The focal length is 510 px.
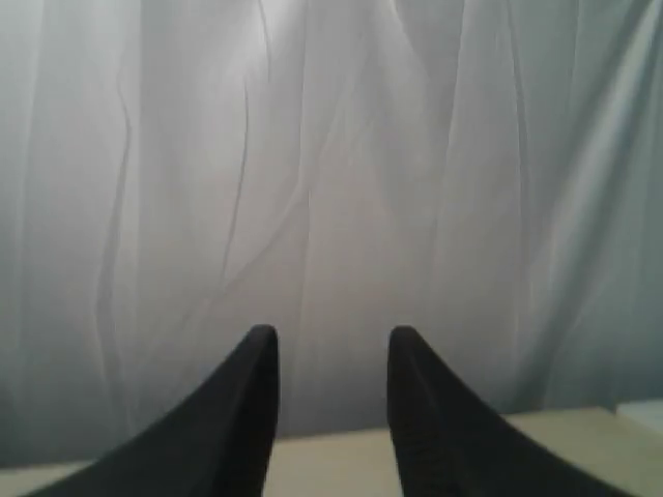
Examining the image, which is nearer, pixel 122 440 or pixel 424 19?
pixel 122 440

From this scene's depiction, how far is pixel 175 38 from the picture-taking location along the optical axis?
0.748 metres

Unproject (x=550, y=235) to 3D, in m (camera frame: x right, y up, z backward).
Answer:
(0.449, -0.022, -1.050)

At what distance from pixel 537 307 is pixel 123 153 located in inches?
32.95

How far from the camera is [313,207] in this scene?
2.798 feet

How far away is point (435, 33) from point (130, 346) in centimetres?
72.0

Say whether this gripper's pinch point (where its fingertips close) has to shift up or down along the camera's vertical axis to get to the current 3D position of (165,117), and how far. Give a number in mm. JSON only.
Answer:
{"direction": "up", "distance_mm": 190}

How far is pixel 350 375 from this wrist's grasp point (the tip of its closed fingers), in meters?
0.833

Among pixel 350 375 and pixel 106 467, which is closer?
pixel 106 467

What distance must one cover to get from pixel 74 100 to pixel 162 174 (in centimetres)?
15.0

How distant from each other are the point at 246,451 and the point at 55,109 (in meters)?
0.733

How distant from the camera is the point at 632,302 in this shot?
1.160 metres

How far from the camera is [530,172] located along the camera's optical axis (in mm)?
1012

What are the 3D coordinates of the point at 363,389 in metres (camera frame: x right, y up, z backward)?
(0.059, -0.300, -0.931)

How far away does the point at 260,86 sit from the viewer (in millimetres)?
799

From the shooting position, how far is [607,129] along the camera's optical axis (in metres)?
1.069

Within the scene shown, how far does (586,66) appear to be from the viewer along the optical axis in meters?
1.029

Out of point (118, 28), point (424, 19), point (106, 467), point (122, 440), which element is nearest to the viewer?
point (106, 467)

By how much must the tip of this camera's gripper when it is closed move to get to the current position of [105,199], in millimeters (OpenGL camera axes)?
(-324, 69, -615)

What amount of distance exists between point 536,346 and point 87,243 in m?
0.875

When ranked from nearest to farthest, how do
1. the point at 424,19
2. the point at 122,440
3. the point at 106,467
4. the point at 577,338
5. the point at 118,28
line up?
the point at 106,467, the point at 118,28, the point at 122,440, the point at 424,19, the point at 577,338

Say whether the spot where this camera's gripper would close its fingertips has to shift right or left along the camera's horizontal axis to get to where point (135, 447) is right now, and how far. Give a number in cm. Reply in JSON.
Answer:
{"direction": "left", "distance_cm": 2.8}

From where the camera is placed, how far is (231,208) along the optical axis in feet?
2.631

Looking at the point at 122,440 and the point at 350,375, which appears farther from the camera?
the point at 350,375

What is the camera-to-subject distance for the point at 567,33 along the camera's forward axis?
100.0cm

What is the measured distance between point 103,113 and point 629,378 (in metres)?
1.217

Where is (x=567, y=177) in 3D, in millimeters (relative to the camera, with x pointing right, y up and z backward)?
(482, 97, -1047)
